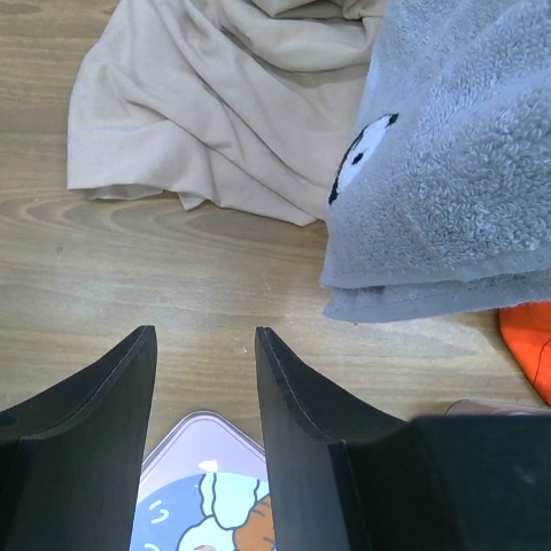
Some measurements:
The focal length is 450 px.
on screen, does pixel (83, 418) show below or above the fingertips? below
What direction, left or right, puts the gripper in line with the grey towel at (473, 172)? right
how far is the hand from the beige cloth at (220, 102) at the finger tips 23.2 cm
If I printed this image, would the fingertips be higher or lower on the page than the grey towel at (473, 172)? lower
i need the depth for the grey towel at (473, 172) 9.1 cm
